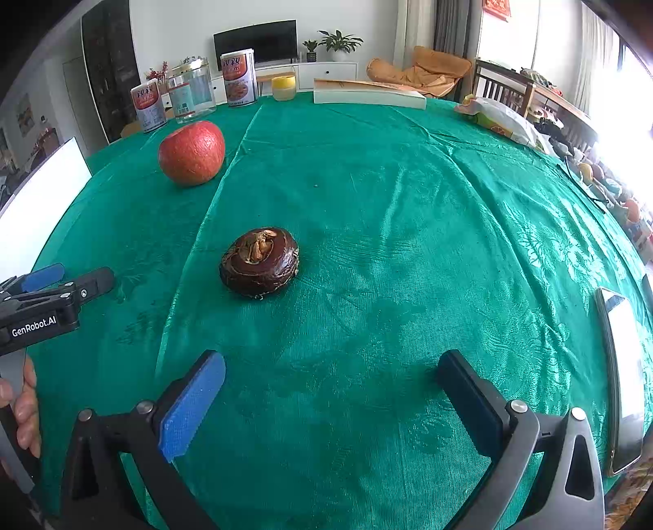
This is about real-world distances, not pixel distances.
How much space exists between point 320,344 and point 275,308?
0.102ft

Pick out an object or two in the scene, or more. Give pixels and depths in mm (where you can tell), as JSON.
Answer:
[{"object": "phone", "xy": [623, 375]}, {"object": "small dark brown fruit", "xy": [259, 261], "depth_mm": 124}]

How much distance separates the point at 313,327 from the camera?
0.406 feet

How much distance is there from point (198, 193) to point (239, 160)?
0.201ft

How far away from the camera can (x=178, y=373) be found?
0.106 meters

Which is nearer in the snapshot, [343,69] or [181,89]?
[181,89]

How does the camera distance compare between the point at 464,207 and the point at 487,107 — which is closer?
the point at 464,207

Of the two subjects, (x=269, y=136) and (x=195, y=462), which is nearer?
(x=195, y=462)

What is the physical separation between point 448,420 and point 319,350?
7.1 centimetres

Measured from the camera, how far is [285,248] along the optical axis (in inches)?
5.11

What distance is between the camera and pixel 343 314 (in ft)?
0.421

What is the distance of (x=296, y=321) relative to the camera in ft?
0.413

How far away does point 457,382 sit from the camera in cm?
8.7

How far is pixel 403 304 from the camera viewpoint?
0.131 metres

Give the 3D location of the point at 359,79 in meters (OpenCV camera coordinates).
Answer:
(0.310, -2.118, 2.016)

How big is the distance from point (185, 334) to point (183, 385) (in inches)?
1.95

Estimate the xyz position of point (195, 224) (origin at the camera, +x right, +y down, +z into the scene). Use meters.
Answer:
(-0.104, -0.044, 0.172)

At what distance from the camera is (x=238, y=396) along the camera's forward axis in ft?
0.335
